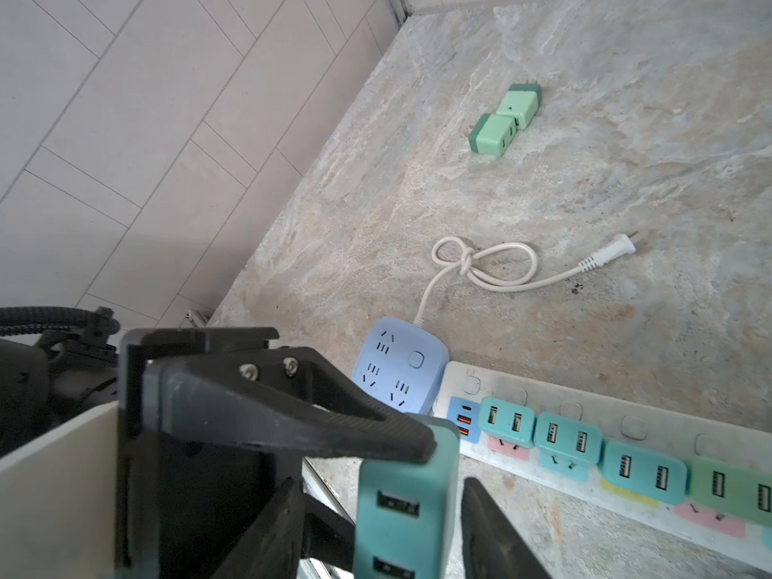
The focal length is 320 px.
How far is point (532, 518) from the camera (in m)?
0.283
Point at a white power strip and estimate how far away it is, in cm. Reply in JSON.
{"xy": [562, 401], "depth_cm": 28.1}
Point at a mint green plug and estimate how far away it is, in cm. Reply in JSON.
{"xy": [521, 101], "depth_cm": 42.8}
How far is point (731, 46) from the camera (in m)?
0.342
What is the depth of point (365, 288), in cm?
47.2
